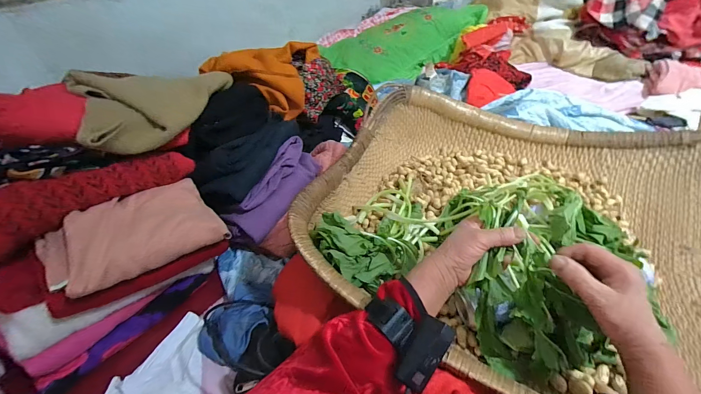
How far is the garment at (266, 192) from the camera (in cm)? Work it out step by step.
Edge pixels: (309, 153), (234, 237)
Actual size ≈ 25.5 cm
Apparent size = √((309 − 234)² + (237 − 153)²) = 113 px
Focal length ≈ 310 px
Depth = focal length × actual size ÷ apparent size = 310 × 25.5 ÷ 113 = 70.0 cm
